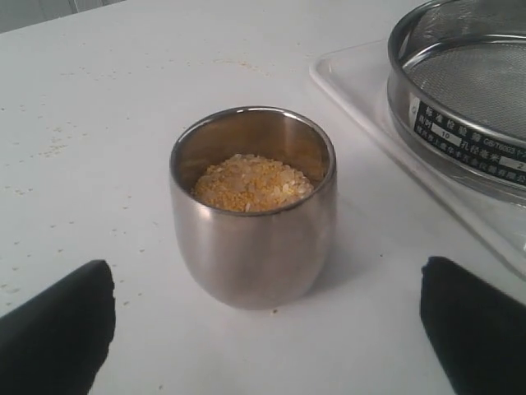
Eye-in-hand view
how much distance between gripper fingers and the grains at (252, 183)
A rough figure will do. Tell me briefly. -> Around 76 mm, I'd say.
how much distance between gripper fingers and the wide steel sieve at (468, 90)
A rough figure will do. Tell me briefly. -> Around 274 mm, I'd say.
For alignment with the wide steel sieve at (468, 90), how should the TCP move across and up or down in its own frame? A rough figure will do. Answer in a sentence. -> The gripper should go 160 mm right and 25 mm up.
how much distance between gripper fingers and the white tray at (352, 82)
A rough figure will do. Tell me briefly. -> Around 258 mm, I'd say.
